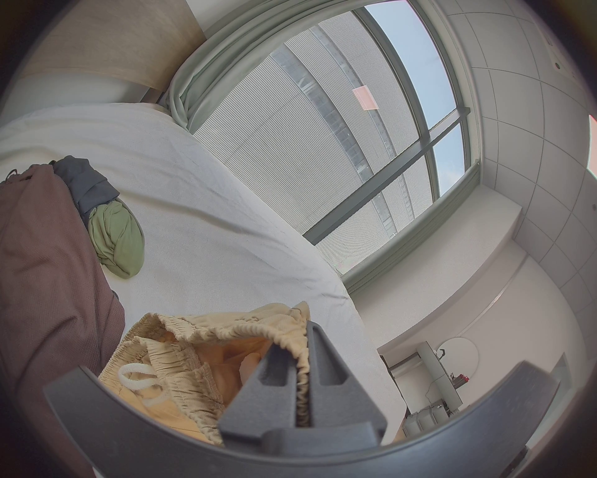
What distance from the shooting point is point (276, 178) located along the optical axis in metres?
1.225

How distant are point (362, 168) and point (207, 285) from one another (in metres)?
1.504

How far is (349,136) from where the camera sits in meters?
1.146

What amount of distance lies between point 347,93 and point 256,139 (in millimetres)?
776

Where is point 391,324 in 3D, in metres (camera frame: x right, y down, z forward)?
(1.089, 0.997, 1.583)

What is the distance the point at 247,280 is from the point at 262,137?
3.356 ft

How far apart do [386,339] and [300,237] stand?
1.552 metres

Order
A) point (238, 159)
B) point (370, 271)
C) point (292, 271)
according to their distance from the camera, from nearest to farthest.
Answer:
point (292, 271), point (238, 159), point (370, 271)

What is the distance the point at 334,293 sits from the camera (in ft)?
3.357

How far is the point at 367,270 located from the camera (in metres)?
1.815

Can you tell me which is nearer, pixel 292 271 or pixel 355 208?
pixel 292 271

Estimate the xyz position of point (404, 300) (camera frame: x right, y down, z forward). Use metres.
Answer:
(1.268, 0.732, 1.621)

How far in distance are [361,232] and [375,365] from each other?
49.02 inches

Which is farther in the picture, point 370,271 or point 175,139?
point 370,271

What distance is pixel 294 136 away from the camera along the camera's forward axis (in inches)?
41.93

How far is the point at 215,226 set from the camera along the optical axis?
18.23 inches

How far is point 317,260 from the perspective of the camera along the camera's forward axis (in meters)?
1.245

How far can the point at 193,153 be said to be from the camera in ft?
2.137

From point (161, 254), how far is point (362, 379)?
0.806 m

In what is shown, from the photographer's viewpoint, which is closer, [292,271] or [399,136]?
[292,271]

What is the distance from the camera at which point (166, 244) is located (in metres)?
0.279

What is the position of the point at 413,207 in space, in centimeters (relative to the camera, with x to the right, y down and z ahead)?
(136.7, -37.3, 164.1)

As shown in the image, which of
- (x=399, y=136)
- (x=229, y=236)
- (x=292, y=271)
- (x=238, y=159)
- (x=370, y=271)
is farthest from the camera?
(x=370, y=271)
